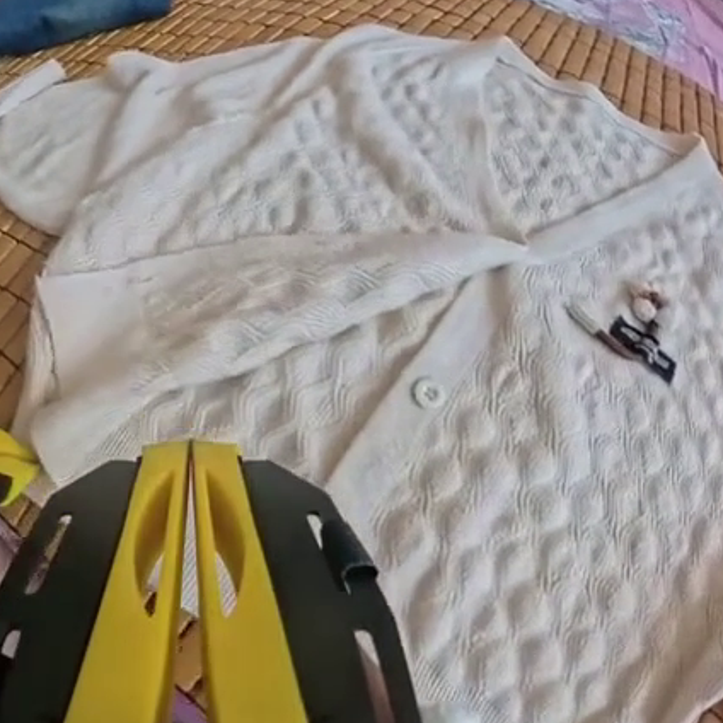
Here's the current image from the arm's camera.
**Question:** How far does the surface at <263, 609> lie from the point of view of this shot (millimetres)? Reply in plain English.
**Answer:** The surface at <263, 609> sits about 69 millimeters away.

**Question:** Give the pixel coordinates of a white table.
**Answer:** I can't tell, because I don't see any white table.

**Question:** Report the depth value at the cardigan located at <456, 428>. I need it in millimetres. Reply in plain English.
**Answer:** It's roughly 273 millimeters from the lens.

